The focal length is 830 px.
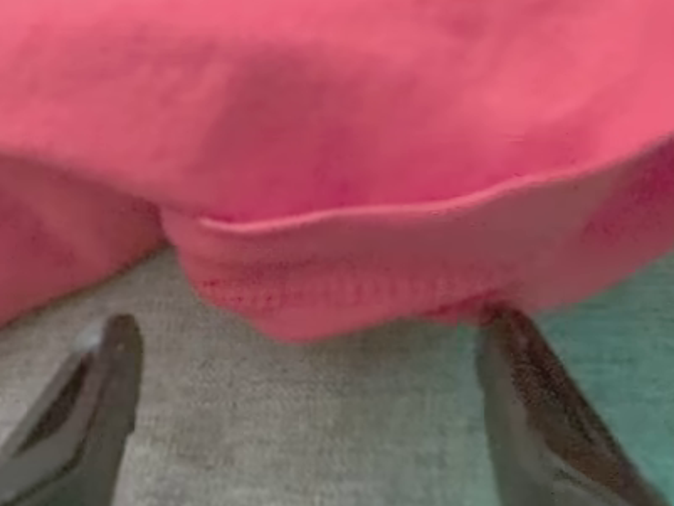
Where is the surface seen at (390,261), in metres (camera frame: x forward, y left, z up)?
(0.094, -0.006, -0.001)

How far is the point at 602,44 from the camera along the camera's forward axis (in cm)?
8.7

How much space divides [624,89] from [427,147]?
20 mm

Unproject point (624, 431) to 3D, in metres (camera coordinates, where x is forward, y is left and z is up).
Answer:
(0.110, -0.038, -0.023)

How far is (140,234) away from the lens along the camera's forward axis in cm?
13.8

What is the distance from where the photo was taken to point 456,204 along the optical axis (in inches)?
3.27

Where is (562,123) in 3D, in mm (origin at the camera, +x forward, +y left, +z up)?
(85, -23, 13)

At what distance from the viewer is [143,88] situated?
0.316 ft

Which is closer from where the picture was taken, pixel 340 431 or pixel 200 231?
pixel 200 231

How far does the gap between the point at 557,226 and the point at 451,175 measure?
0.49 inches

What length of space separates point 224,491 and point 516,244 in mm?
58

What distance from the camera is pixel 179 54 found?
0.095 m

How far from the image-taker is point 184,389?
0.426ft

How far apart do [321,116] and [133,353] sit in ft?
0.126

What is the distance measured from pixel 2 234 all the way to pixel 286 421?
0.055 meters

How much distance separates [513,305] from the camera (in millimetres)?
103

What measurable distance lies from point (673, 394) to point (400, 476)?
0.124ft

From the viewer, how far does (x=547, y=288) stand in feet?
0.332

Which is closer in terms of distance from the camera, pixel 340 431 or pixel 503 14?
pixel 503 14

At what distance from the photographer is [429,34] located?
0.093 m
